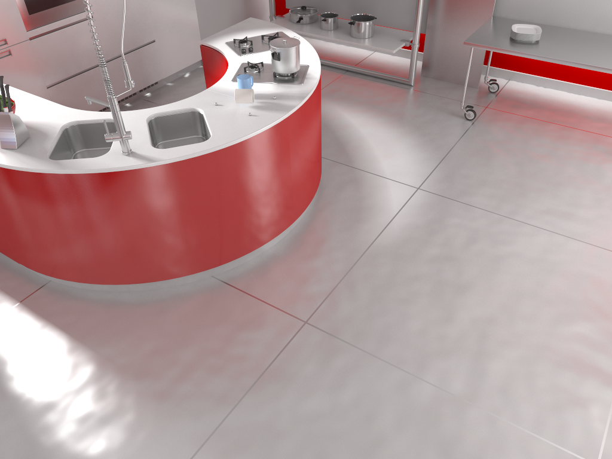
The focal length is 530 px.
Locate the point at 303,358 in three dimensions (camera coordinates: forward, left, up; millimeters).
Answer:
(2744, 11, -667)

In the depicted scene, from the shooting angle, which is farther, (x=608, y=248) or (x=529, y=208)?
(x=529, y=208)

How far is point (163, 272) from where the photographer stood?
9.97 feet

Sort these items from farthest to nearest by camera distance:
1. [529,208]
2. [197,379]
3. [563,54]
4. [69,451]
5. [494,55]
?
1. [494,55]
2. [563,54]
3. [529,208]
4. [197,379]
5. [69,451]

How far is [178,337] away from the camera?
2.87m

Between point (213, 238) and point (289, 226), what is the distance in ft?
1.94

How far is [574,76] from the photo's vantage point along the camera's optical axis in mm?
4942

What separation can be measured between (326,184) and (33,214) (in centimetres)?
198

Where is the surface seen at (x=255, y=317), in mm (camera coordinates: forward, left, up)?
(2966, 283, -493)

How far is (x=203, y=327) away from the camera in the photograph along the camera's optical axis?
2918mm

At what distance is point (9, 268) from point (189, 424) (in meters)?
1.70

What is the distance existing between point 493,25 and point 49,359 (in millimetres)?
4185

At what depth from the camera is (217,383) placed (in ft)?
8.66

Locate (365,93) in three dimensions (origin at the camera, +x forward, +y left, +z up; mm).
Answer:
(5119, -574, 1313)

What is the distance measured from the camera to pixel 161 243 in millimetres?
2906

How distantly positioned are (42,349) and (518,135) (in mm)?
3844

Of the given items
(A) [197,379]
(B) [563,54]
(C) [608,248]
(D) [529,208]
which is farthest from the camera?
(B) [563,54]

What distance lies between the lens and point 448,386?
2.60m

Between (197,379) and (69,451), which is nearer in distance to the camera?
(69,451)

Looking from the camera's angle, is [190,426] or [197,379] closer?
[190,426]

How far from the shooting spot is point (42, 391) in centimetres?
263

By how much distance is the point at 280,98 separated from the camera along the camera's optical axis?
311 centimetres

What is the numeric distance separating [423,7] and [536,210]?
2.49 metres
